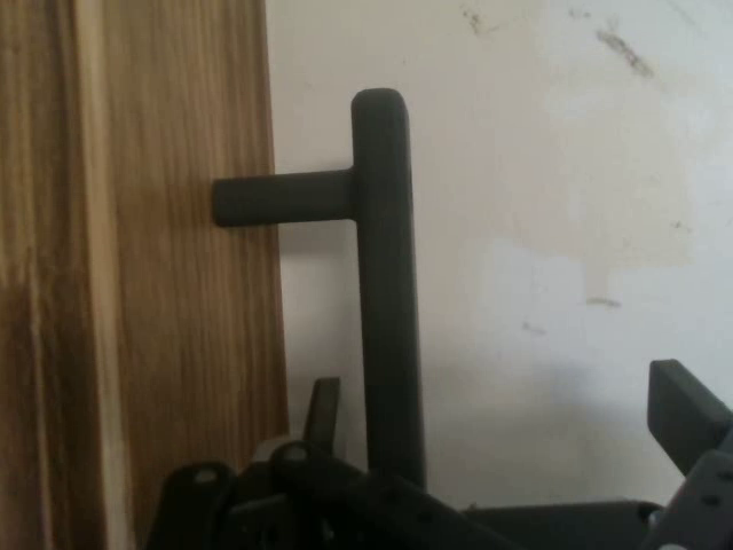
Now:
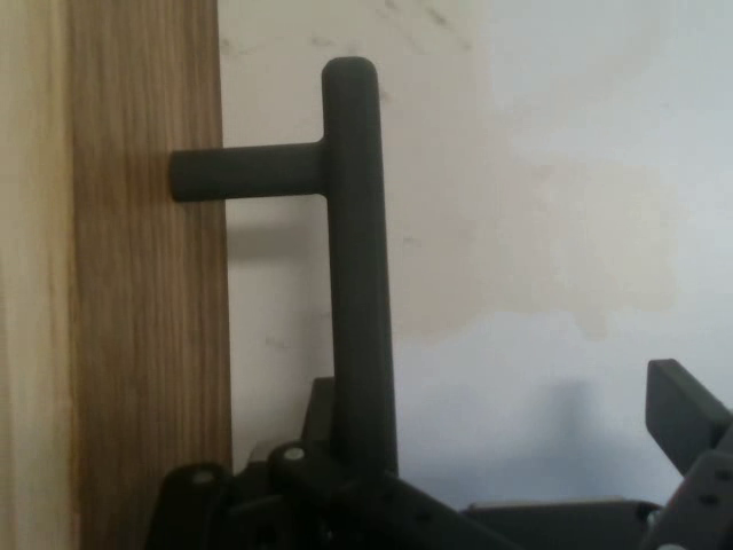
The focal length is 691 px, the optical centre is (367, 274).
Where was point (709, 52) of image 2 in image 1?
out of view
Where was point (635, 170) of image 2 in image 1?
out of view
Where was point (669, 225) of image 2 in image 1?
out of view
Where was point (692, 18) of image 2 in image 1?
out of view
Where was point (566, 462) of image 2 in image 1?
out of view
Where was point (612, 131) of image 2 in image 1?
out of view
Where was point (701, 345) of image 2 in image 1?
out of view
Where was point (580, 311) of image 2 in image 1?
out of view
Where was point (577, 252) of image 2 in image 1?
out of view
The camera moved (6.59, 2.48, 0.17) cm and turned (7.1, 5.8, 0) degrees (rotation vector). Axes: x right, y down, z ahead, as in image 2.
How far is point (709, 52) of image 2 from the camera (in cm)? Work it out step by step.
In image 1: out of view, so can't triangulate
Depth ≈ 24.0 cm
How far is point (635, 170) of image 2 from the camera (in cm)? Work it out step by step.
In image 1: out of view, so can't triangulate
Depth ≈ 23.8 cm
